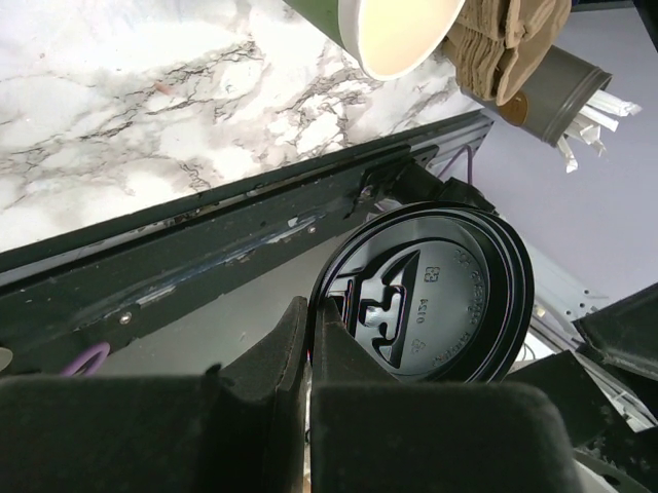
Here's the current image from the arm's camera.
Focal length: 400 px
Q: From the camera's point of view, is the point at <582, 370> or the point at <178, 231> farther away?
A: The farther one is the point at <178, 231>.
Q: How far would I have to move to get from the point at <527, 60> to the point at <276, 122> in a straight line?
A: My estimate is 0.296 m.
Q: Compare the depth of the point at <621, 159> and the point at <389, 176>; which is closer to the camera?
A: The point at <389, 176> is nearer.
Q: Measure the straight-line distance from the point at <621, 159> to the point at <178, 231>.
A: About 0.715 m, straight-line.
Q: Is it the point at <527, 60> or the point at <288, 60> that's farther from the camera?
A: The point at <527, 60> sits farther back.
Q: What's the range from the camera to the point at <276, 122>?
A: 0.341 m, roughly.
